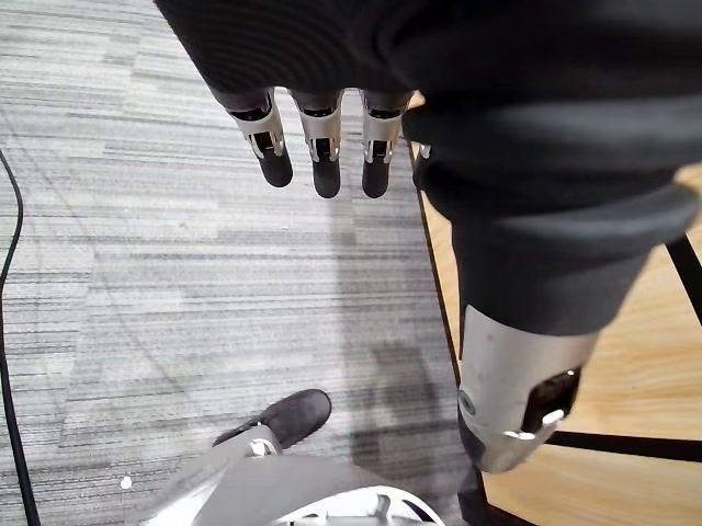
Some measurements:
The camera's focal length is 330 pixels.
Depth check: is point 467,374 in front of the grey floor at 166,274 from the camera's point of view? Yes or no? yes
i need the depth for the wooden stand at 647,374 0.300 m
Point 197,335 or point 579,367, farther from camera? point 197,335
Estimate the extra distance from the camera to point 383,345 compared with point 483,22. 0.618 m
is point 554,382 closer than 0.06 m to the camera
Yes or no? no
From the wooden stand at 647,374, how far is point 383,345? 0.425 m
